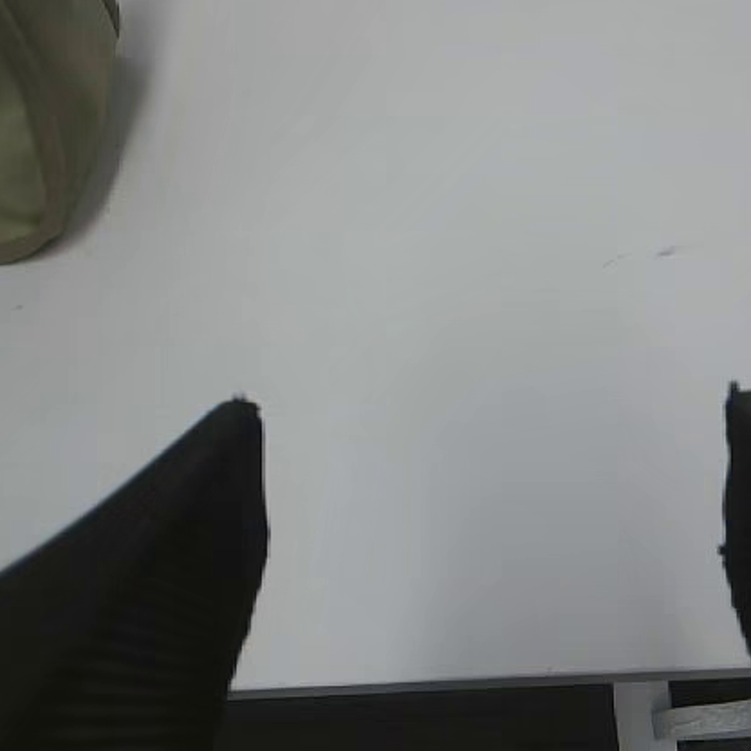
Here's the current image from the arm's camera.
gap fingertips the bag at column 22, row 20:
36 centimetres
